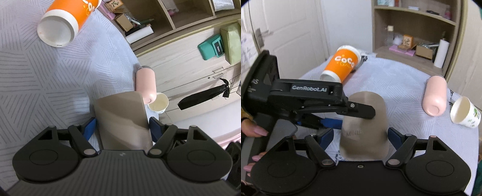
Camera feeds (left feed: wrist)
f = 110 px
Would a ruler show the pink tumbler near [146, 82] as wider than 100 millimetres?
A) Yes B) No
B)
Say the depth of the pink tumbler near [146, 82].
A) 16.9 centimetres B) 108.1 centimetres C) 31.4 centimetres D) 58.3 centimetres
C)
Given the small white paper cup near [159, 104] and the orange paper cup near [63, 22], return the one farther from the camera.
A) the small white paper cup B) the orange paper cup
A)
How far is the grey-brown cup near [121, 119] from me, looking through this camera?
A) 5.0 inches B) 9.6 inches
A)
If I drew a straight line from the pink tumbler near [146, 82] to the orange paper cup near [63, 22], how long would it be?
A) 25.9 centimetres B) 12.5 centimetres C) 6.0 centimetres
A)
